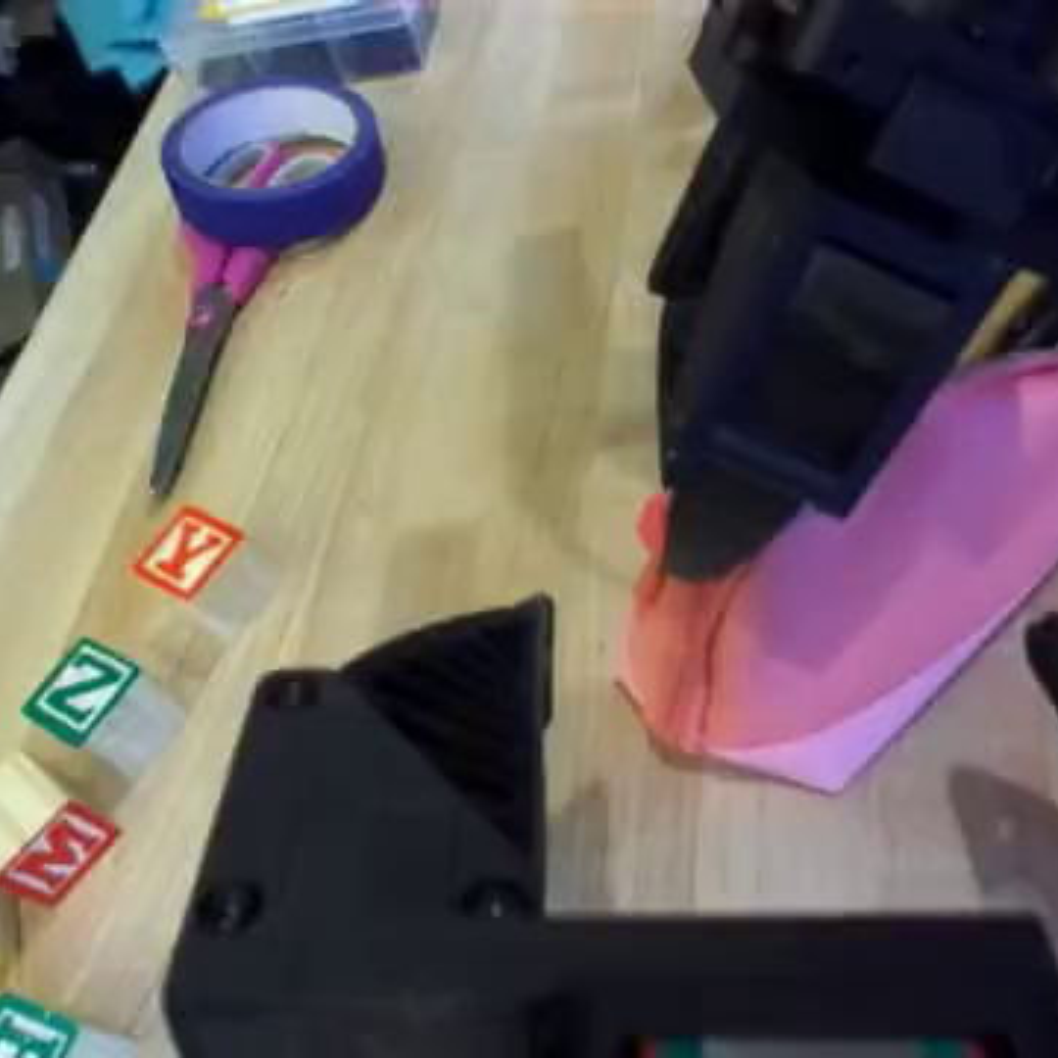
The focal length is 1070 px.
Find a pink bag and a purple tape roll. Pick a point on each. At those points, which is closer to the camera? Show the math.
Pink bag: at (792, 656), depth ≈ 26.9 cm
Purple tape roll: at (271, 218), depth ≈ 45.9 cm
Depths: 26.9 < 45.9
Closer to the camera: pink bag
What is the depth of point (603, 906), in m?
0.293
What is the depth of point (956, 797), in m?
0.288
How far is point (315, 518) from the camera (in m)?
0.391
